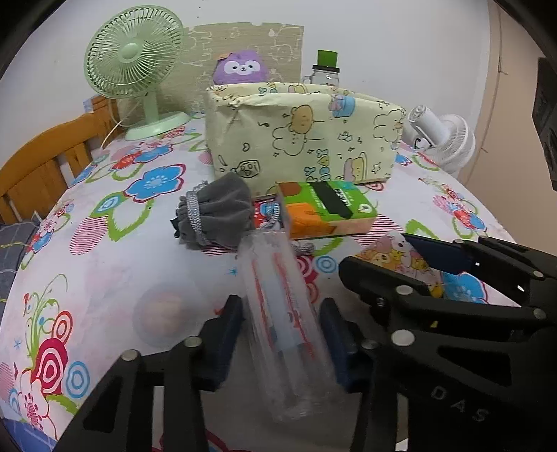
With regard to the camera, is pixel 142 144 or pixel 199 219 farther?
pixel 142 144

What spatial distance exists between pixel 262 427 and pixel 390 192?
0.258m

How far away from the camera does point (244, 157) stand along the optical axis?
161mm

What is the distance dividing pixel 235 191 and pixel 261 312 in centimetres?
8.7

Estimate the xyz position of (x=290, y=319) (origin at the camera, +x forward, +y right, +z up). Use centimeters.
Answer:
(9.6, 0.6, -4.4)

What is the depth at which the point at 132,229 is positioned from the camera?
0.173 metres

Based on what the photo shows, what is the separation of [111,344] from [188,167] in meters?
0.228

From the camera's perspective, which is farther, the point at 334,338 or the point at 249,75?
the point at 249,75

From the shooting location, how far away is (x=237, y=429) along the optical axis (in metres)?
0.070

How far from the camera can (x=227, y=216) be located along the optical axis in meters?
0.143

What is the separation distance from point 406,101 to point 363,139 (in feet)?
2.582

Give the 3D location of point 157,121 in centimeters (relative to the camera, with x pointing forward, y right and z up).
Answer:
(43.1, -29.4, 26.3)

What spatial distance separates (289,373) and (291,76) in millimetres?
718

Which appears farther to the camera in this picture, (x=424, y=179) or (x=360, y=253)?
(x=424, y=179)

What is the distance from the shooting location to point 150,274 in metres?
0.138

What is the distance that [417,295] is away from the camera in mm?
68

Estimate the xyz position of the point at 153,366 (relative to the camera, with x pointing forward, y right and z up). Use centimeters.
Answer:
(5.7, -4.6, -5.0)

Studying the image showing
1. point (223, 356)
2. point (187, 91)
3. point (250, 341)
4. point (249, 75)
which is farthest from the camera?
point (187, 91)

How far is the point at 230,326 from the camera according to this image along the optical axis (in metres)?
0.083

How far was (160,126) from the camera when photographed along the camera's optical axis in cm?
41.1

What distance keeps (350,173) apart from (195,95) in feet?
1.825

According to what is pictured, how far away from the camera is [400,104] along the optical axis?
2.242 feet

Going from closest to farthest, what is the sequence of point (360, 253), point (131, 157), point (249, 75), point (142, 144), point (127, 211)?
point (360, 253) < point (127, 211) < point (131, 157) < point (142, 144) < point (249, 75)
